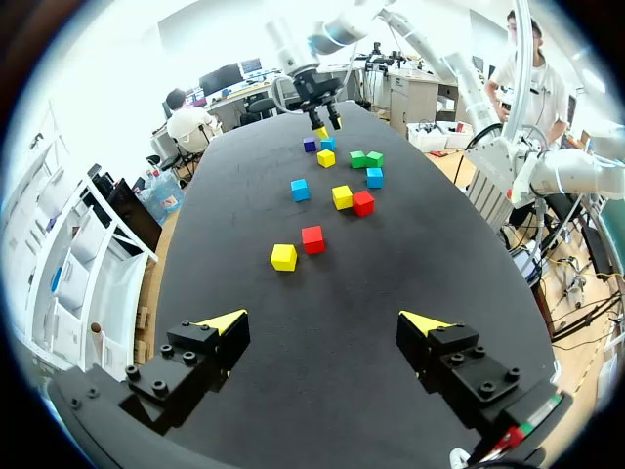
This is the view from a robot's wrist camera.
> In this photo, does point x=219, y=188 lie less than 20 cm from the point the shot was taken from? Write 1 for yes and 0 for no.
0
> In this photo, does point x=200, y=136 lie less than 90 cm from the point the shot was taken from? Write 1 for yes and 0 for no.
0
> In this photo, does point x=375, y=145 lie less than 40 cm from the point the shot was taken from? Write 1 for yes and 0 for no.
0
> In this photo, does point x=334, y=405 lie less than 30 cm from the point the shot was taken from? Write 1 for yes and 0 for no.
1
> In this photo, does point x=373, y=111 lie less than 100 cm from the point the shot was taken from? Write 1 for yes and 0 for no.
0
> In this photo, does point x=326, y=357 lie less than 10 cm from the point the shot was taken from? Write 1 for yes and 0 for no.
0
